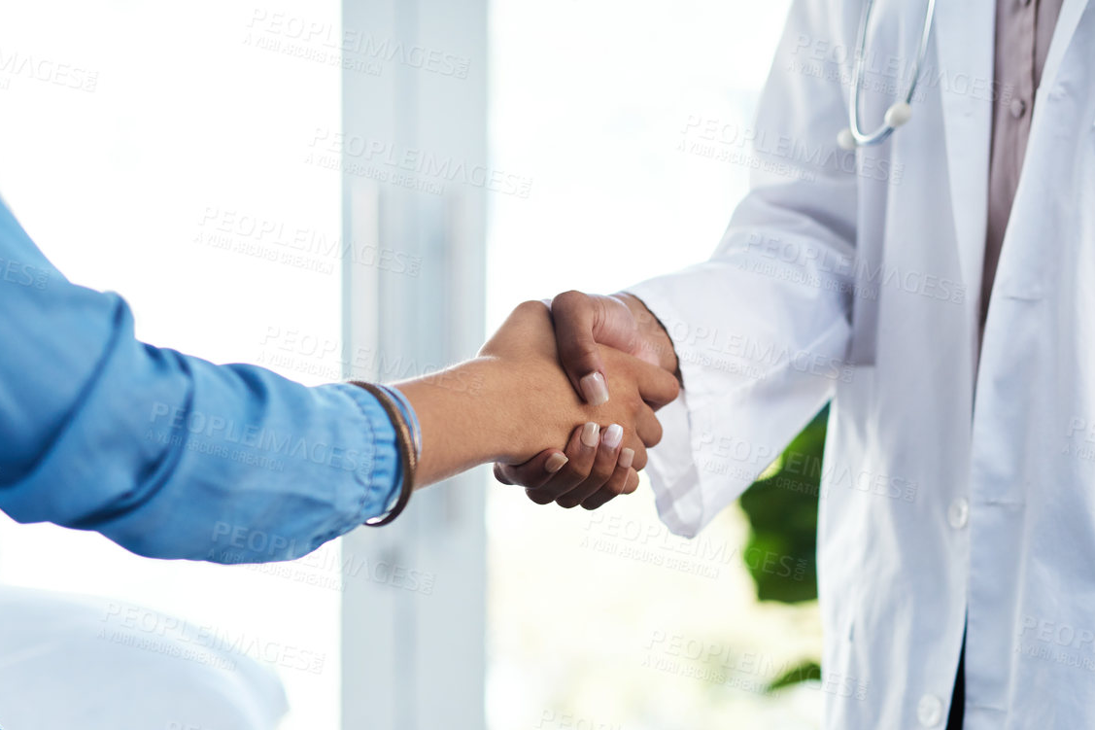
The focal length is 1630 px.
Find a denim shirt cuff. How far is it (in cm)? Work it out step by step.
Pixel: (388, 444)
Opposite edges: (388, 387), (392, 508)
Size in pixels = √((392 - 388)² + (508 - 387)²) = 121 px
Actual size ≈ 6.9 cm
Depth = focal length · actual size / size in pixels = 1630 · 6.9 / 121 = 93.0 cm
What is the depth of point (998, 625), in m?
1.071
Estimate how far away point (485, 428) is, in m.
1.051
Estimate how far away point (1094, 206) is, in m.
1.043
